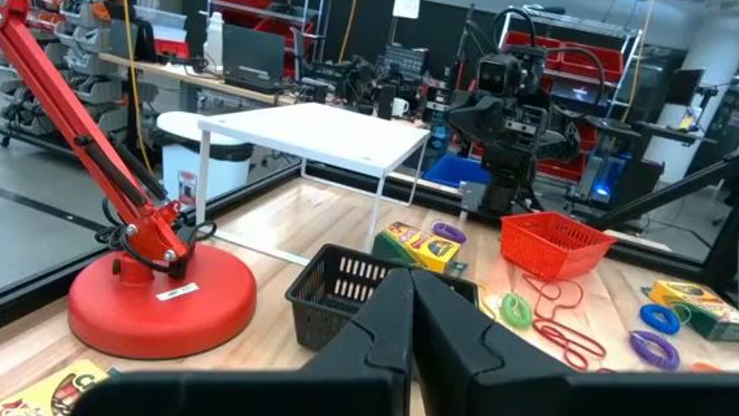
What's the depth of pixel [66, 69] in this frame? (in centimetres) 250.7
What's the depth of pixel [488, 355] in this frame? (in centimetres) 6.2
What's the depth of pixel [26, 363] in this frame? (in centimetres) 28.4
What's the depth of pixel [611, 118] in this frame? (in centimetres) 371.7
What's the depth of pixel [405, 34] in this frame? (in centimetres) 426.4
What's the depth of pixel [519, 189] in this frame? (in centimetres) 71.8
